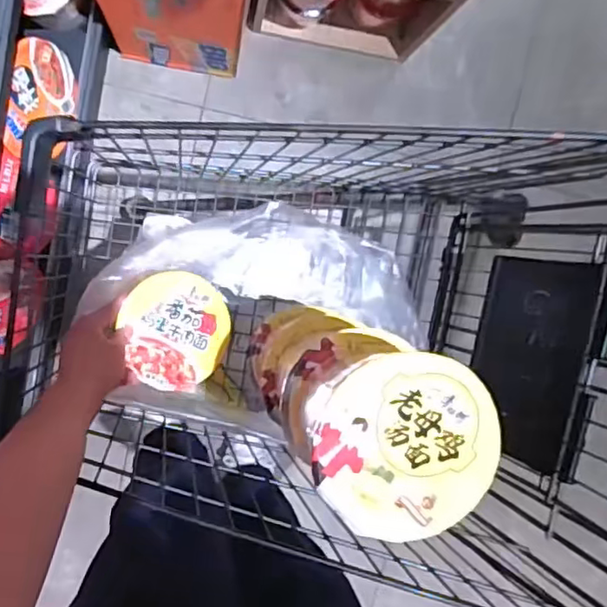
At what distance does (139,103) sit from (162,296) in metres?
0.603

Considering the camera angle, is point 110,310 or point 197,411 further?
point 197,411

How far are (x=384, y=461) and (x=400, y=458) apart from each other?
1.2 centimetres

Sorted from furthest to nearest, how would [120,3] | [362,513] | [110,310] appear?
1. [120,3]
2. [110,310]
3. [362,513]

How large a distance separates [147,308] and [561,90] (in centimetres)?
93.5

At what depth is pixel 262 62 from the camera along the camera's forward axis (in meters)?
1.118

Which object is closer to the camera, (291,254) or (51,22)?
(291,254)

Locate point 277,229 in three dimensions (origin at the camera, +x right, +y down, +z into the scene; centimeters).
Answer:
(-4.0, -9.3, 78.2)

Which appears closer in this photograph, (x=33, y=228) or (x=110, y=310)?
(x=110, y=310)

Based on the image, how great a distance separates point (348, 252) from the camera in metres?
0.806

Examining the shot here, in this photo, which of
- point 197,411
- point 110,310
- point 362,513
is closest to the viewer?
point 362,513

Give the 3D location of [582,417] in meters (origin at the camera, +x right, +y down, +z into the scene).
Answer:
(0.259, 0.112, 0.624)

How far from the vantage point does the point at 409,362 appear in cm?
42.5

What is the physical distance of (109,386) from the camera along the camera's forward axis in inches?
22.28

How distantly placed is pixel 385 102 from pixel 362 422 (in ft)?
2.909

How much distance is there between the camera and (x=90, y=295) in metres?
0.647

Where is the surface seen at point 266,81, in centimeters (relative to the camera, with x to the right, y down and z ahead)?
(-7.8, -40.4, 113.1)

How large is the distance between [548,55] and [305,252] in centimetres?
68.8

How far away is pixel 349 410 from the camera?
41.4 centimetres

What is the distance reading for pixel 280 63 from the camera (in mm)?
1128

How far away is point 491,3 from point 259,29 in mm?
401

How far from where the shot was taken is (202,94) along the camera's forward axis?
111.4 cm

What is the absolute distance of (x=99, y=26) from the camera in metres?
0.968
